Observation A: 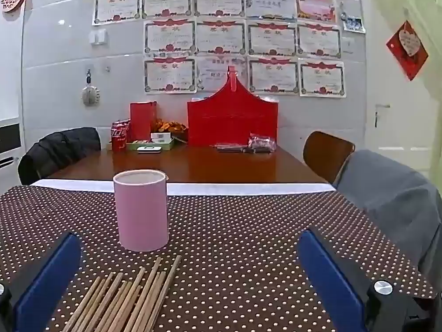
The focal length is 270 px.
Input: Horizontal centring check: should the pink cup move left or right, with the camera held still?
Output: Right.
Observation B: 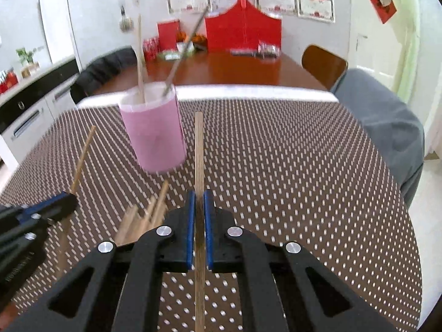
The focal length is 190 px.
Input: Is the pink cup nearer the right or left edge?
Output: Left.
